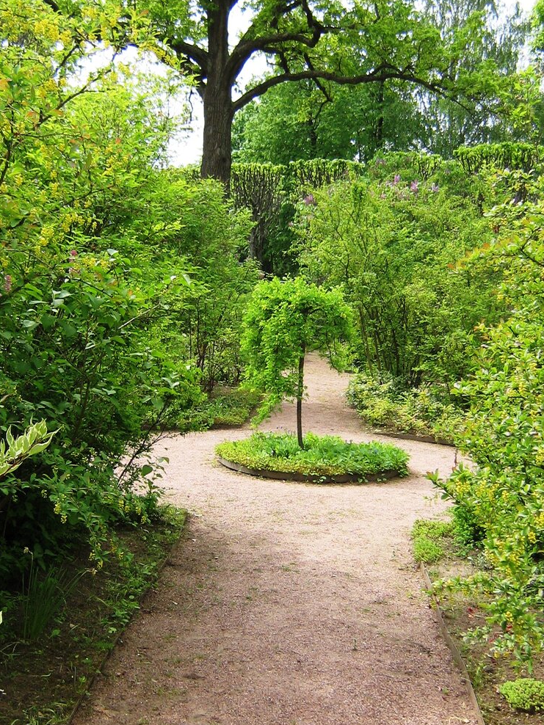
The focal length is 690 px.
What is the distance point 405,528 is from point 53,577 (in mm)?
3461

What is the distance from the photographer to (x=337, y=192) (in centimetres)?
1356

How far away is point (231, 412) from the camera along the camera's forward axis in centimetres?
1160

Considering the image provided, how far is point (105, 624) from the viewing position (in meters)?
3.90

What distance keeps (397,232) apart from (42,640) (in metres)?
10.6

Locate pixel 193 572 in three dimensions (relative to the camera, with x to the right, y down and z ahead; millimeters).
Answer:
(-558, 1494, 4912)

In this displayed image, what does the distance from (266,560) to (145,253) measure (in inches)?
96.3

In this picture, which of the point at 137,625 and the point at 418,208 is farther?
the point at 418,208

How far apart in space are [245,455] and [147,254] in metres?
4.15

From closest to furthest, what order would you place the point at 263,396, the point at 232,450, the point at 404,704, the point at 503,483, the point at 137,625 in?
the point at 503,483 < the point at 404,704 < the point at 137,625 < the point at 232,450 < the point at 263,396

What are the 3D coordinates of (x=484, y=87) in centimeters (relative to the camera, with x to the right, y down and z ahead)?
(472, -611, 1547)

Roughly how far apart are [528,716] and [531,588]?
781 mm

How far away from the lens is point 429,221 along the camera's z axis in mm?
14477

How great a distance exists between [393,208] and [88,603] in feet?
39.9

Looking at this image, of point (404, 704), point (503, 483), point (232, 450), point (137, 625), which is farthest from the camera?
point (232, 450)

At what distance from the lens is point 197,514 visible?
20.8ft

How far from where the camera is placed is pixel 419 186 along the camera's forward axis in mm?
16550

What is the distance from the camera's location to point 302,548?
5.56 meters

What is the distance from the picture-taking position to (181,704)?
3.30 meters

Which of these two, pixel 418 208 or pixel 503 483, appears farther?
pixel 418 208

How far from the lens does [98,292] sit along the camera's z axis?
3091 mm

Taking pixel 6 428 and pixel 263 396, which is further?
pixel 263 396

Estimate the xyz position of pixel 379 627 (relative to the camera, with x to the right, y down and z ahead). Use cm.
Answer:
(66, 162, 421)
